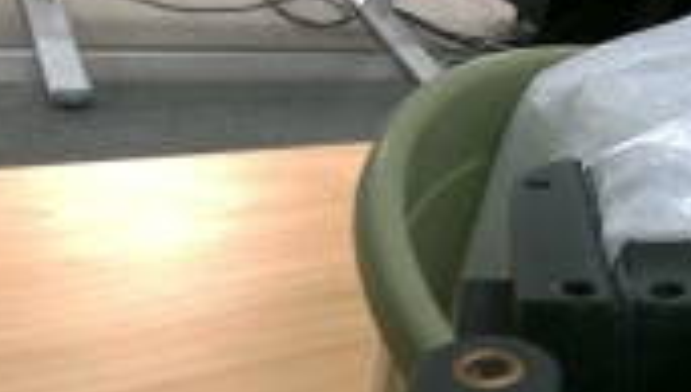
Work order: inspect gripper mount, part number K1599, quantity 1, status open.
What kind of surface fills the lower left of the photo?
A light wooden tabletop
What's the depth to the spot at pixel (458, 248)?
10.5 in.
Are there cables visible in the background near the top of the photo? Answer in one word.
Yes
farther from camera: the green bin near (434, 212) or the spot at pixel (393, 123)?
The green bin near (434, 212).
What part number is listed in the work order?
The part number listed is K1599.
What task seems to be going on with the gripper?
Reaching into or over a container
